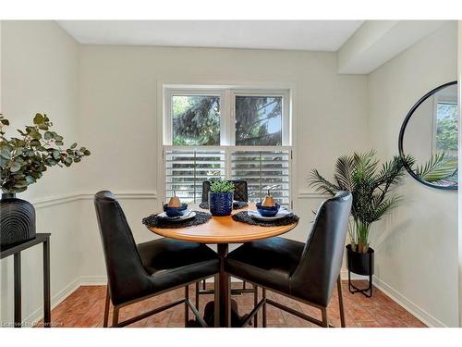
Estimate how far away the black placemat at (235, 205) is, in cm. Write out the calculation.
Opposite edges: (198, 205), (247, 205)
Physical size ≈ 39.1 cm
Size in the image = 247 − 198 = 49 px
Focal length ≈ 220 px
Depth = focal length × physical size ÷ size in the image = 220 × 39.1 ÷ 49 = 175.6 cm
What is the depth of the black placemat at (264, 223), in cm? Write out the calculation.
Opposite edges: (231, 218), (298, 220)
Physical size ≈ 39.6 cm
Size in the image = √((298 − 231)² + (220 − 218)²) = 67 px
Depth = focal length × physical size ÷ size in the image = 220 × 39.6 ÷ 67 = 130.0 cm
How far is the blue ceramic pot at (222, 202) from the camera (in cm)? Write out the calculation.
Opposite edges: (221, 192), (221, 216)
Physical size ≈ 16.2 cm
Size in the image = 216 − 192 = 24 px
Depth = focal length × physical size ÷ size in the image = 220 × 16.2 ÷ 24 = 148.5 cm
